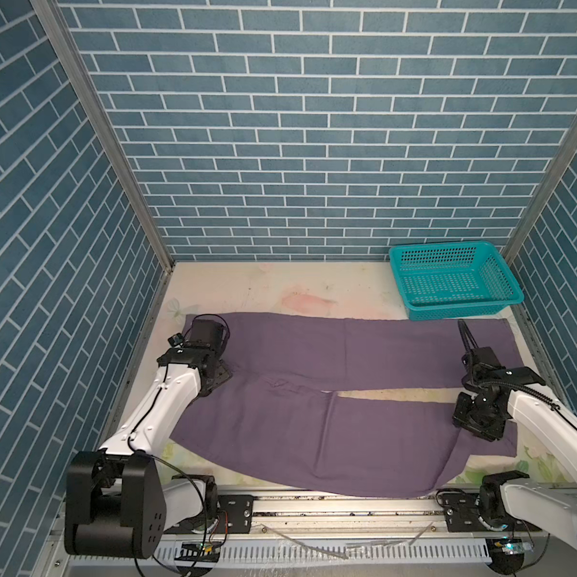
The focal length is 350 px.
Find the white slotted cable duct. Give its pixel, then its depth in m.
(426, 551), 0.713 m
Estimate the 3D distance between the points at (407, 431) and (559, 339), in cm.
52.0
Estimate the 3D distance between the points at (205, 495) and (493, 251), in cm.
103.7
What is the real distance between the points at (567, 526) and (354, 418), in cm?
46.2
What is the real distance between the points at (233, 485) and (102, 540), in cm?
42.5
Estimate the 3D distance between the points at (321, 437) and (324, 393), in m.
0.12
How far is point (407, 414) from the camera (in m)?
0.91
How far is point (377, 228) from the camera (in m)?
1.16
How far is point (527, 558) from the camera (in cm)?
71.1
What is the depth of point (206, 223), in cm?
113.3
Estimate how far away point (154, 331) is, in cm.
106.2
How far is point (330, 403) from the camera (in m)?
0.88
